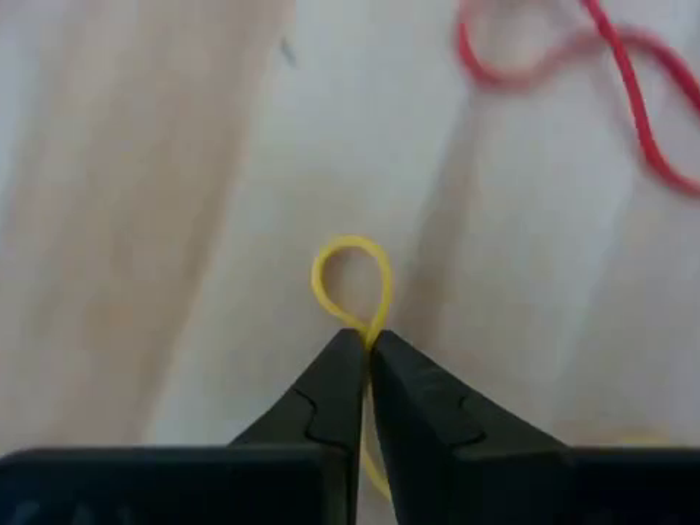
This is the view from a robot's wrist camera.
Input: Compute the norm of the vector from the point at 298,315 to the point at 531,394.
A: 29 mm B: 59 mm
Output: B
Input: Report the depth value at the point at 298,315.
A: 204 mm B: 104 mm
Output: B
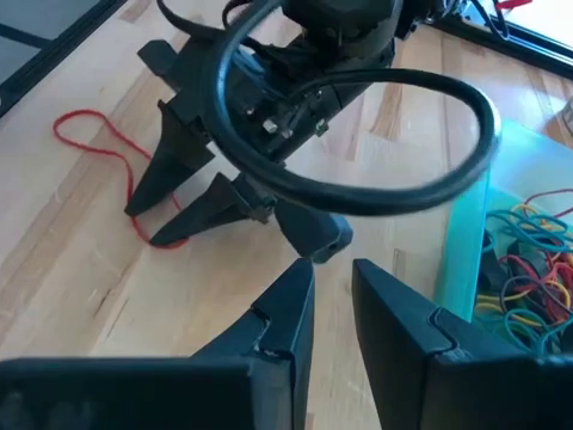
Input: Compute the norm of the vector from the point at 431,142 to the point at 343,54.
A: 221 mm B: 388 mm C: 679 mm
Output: A
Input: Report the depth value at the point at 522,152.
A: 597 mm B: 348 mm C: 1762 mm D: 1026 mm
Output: B
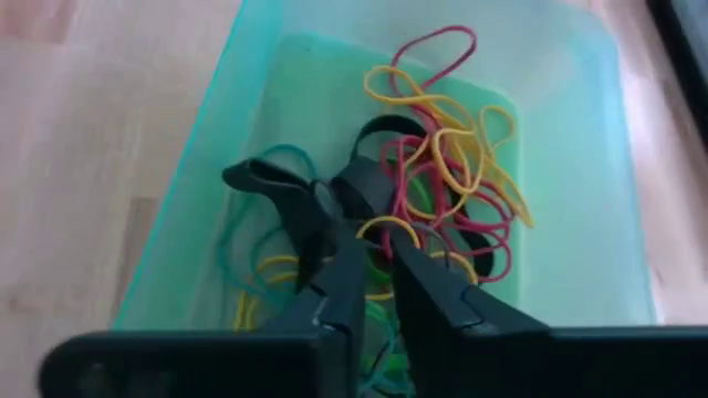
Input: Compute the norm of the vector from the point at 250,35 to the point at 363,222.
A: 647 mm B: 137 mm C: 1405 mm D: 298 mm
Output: B
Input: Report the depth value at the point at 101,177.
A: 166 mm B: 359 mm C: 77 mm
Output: A
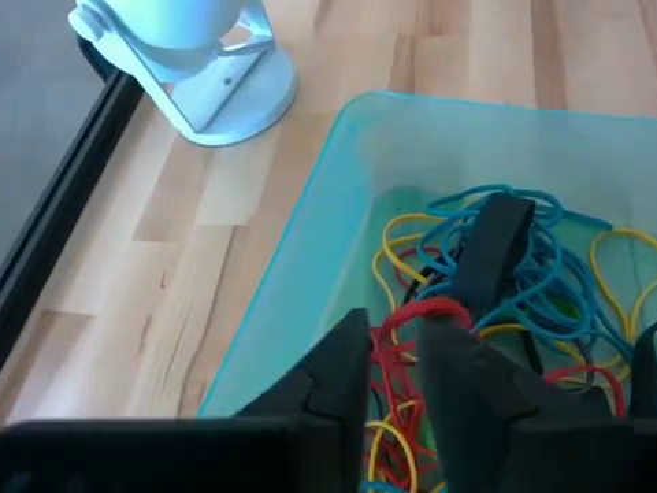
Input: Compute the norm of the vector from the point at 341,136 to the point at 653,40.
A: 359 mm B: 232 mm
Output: B
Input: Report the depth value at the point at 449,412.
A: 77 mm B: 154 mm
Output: A
